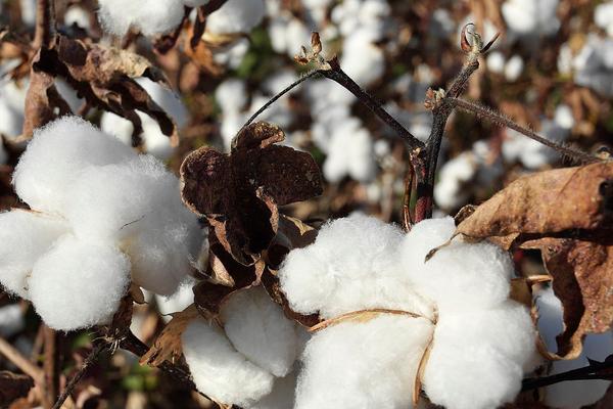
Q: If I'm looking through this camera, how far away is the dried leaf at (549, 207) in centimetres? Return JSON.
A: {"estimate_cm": 33.2}
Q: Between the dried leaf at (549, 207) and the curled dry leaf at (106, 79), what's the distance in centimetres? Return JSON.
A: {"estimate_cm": 19.7}
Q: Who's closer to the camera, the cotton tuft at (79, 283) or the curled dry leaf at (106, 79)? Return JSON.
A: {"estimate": "cotton tuft"}
